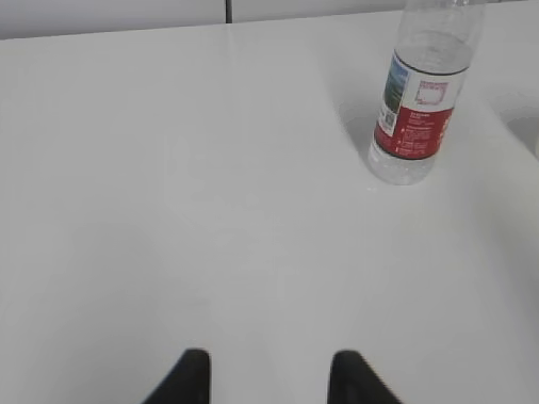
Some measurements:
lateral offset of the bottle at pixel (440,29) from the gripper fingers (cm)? Roughly 12.4 cm to the right for the bottle.
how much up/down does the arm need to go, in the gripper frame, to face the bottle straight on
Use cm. Move 7.5 cm up.
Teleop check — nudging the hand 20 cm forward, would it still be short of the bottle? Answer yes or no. yes
